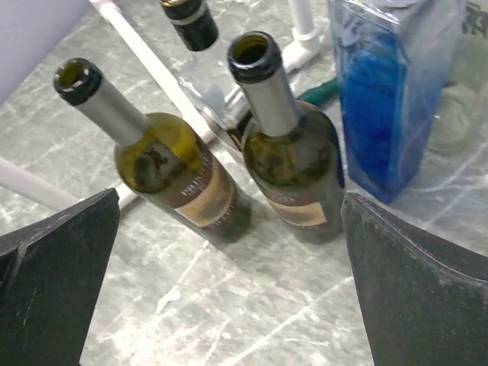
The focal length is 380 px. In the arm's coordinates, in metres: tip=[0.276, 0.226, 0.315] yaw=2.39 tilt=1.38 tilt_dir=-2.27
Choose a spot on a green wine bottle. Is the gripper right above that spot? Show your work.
Green wine bottle: at (170, 169)
Where the gripper would land: (324, 301)
Gap right in the picture: about -0.089 m
Gap up in the picture: about 0.076 m
Picture right, in the arm's axes = (cos(yaw), sin(yaw)) = (cos(2.39), sin(2.39)) = (-0.731, 0.683)
Picture up, in the arm's axes = (-sin(yaw), cos(yaw)) = (-0.683, -0.731)
Move = gap right * picture right + gap up * picture up = -0.089 * (-0.731, 0.683) + 0.076 * (-0.683, -0.731) = (0.013, -0.116) m
New position = tip + move = (0.276, 0.226) + (0.013, -0.116) = (0.289, 0.110) m
Length of the move = sqrt(0.013^2 + (-0.116)^2) = 0.117 m
Lined up (within 0.02 m)? 0.117 >= 0.02, so no
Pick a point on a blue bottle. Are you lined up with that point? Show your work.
Blue bottle: at (397, 3)
Where the gripper would land: (324, 301)
Gap right in the picture: about 0.082 m
Gap up in the picture: about 0.110 m
Picture right, in the arm's axes = (cos(yaw), sin(yaw)) = (cos(2.39), sin(2.39)) = (-0.731, 0.683)
Picture up, in the arm's axes = (-sin(yaw), cos(yaw)) = (-0.683, -0.731)
Move = gap right * picture right + gap up * picture up = 0.082 * (-0.731, 0.683) + 0.110 * (-0.683, -0.731) = (-0.135, -0.024) m
New position = tip + move = (0.276, 0.226) + (-0.135, -0.024) = (0.141, 0.202) m
Length of the move = sqrt((-0.135)^2 + (-0.024)^2) = 0.137 m
Lined up (within 0.02 m)? 0.137 >= 0.02, so no
